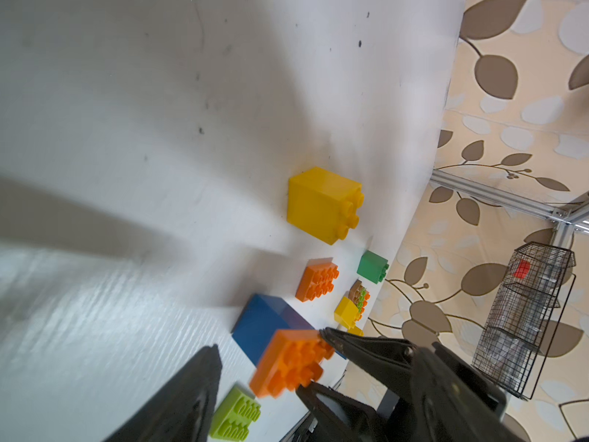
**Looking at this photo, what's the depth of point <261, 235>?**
Looks like 6.2 inches.

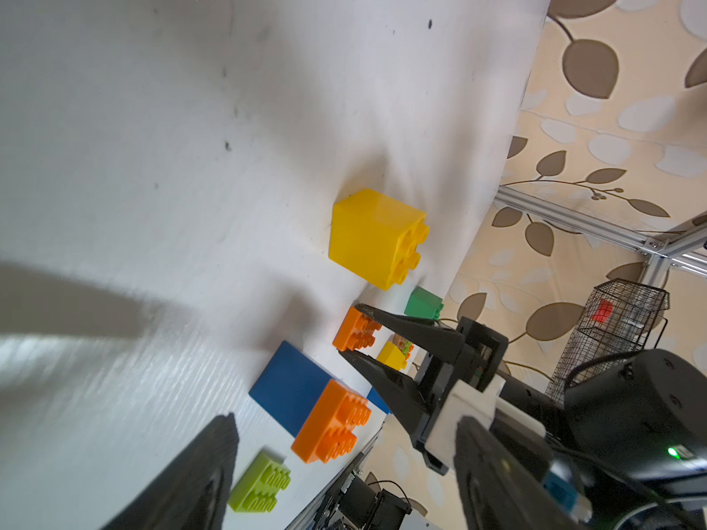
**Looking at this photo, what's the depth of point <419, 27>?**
Looks like 5.6 inches.

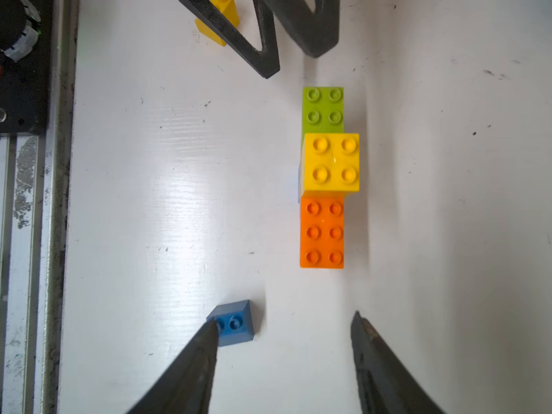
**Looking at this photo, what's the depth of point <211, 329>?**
Looks like 3.6 inches.

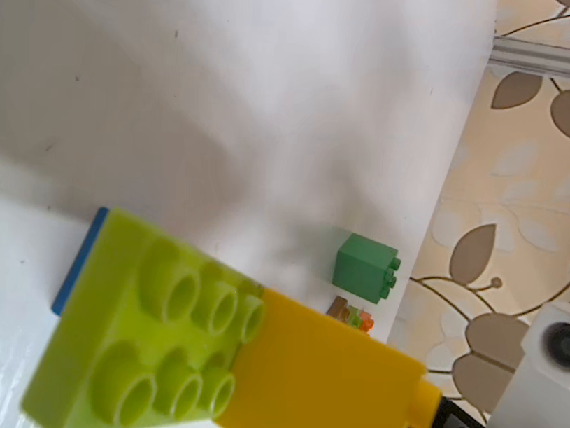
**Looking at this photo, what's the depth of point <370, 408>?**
Looks like 5.6 inches.

